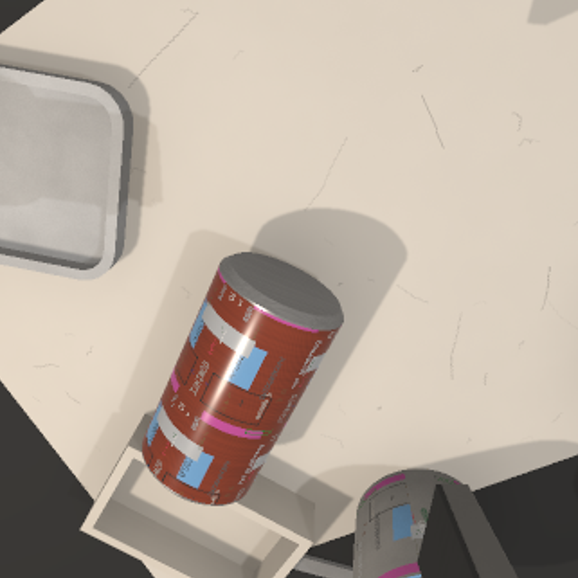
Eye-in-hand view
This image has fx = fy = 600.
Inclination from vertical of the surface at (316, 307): 1 deg
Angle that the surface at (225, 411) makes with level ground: 3 deg
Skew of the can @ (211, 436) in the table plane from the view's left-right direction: 65 deg
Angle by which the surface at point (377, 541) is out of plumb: 4 deg
